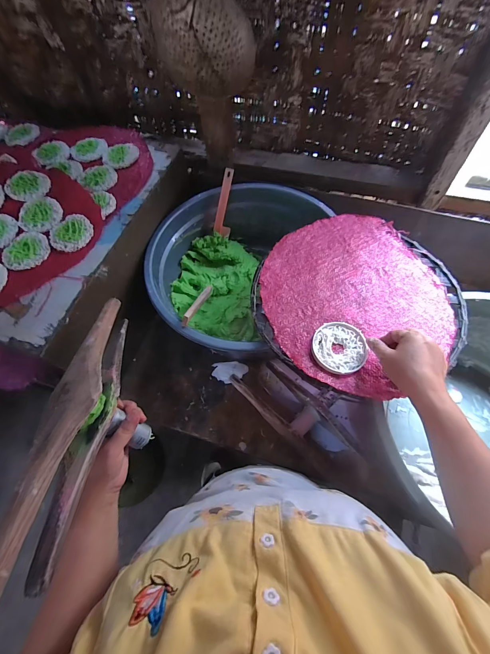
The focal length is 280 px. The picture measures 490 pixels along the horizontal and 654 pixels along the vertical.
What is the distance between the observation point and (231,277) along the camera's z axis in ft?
2.262

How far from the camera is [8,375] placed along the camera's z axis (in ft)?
2.057

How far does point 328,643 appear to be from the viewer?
0.178 m

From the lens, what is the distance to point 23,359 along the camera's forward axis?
25.30 inches

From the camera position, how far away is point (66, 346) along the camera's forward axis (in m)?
0.432

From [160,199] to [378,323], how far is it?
499 mm

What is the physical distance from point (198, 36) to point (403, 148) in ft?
1.648

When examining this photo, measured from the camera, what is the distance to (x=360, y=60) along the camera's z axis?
0.566 meters

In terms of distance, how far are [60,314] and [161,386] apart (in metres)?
0.268

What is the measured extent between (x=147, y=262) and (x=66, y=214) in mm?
167

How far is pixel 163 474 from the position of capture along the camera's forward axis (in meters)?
1.163

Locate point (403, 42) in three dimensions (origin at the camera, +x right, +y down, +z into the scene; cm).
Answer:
(29.7, -53.2, 52.3)

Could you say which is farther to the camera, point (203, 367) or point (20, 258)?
point (203, 367)

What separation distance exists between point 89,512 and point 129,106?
0.956 metres

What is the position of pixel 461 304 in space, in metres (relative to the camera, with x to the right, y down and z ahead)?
(0.372, -0.039, 0.481)

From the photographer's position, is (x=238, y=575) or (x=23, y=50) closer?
(x=238, y=575)

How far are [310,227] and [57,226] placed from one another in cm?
48.1

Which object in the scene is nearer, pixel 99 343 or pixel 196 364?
pixel 99 343

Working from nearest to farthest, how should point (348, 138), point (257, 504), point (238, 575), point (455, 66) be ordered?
point (238, 575)
point (257, 504)
point (455, 66)
point (348, 138)

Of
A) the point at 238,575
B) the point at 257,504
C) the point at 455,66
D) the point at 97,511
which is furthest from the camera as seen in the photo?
the point at 455,66

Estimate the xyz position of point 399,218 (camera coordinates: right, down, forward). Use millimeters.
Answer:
(357, -250, 647)

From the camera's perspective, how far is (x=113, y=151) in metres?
0.614

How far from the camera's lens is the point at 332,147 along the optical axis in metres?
0.722
